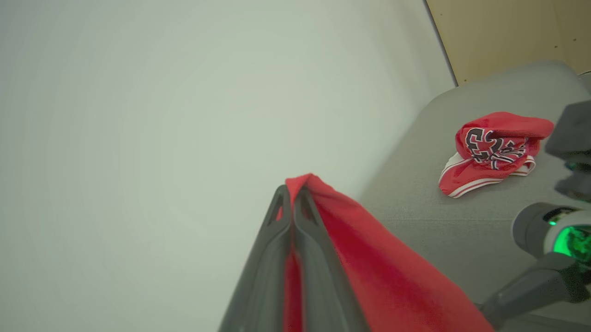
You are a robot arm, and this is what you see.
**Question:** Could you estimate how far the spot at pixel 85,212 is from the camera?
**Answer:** 0.375 metres

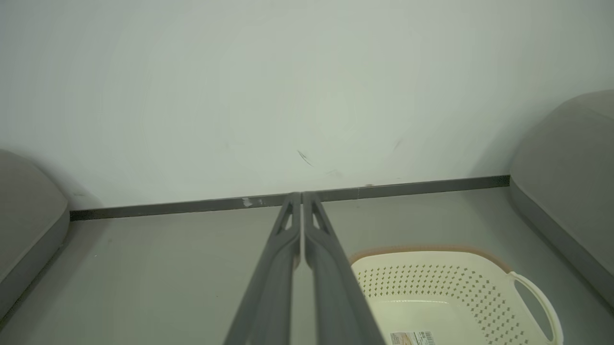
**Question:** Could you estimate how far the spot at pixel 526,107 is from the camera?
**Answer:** 0.568 metres

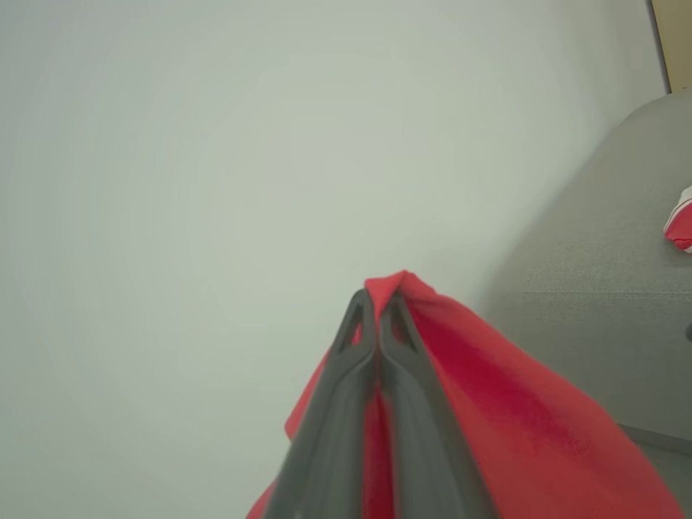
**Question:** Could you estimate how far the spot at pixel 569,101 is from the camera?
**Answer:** 0.845 metres

